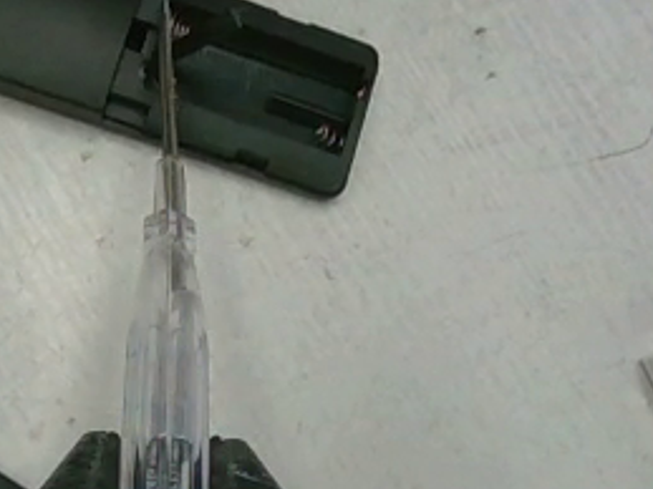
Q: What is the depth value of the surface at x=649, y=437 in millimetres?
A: Close to 239 mm.
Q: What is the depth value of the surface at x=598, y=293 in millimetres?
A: Close to 244 mm.
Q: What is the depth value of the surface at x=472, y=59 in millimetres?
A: Close to 250 mm.
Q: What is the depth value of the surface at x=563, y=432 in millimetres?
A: Close to 233 mm.
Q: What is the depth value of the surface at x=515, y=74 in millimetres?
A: Close to 252 mm.
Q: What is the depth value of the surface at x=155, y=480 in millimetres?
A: Close to 125 mm.
